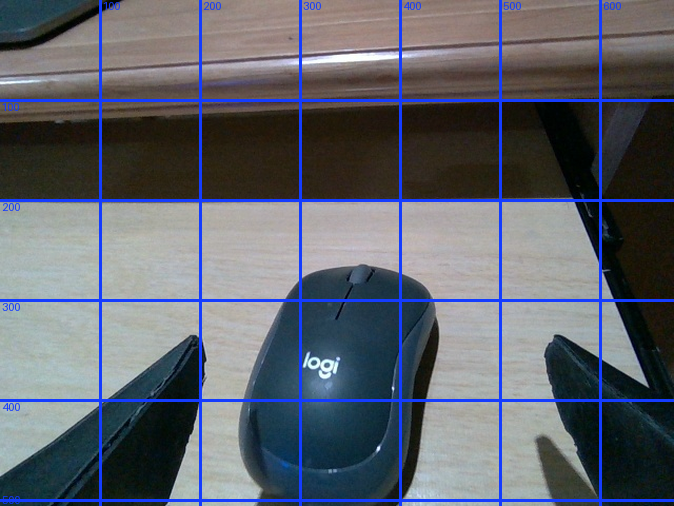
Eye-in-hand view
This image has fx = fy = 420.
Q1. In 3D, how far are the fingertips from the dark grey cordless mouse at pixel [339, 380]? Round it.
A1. 3 centimeters.

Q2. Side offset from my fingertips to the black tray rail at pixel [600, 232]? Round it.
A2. 11 centimeters to the right.

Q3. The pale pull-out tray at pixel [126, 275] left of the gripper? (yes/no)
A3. Yes.

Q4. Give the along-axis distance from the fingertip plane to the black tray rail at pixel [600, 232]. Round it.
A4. 10 centimeters.

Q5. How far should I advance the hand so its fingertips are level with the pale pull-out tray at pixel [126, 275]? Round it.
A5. 11 centimeters.

